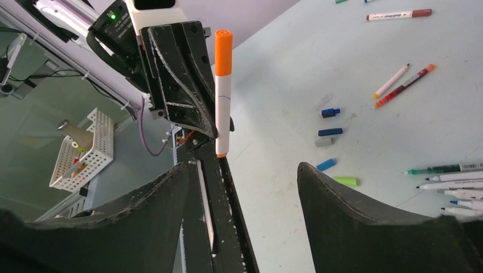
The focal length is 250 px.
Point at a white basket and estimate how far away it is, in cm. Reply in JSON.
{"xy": [98, 157], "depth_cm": 81.2}
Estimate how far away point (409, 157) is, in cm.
36.0
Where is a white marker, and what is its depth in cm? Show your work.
Pixel: (388, 85)
Edges: (374, 97), (409, 65)
Apparent span = sqrt((409 - 374)^2 + (97 - 65)^2) = 47 px
Actual span: about 8.7 cm
Depth = focal length * actual span / apparent span = 250 * 8.7 / 47 = 46.3 cm
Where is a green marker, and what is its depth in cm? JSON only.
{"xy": [455, 168], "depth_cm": 31.7}
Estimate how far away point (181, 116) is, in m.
0.263
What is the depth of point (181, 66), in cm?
23.5
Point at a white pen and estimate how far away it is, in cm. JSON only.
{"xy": [470, 176], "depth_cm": 30.4}
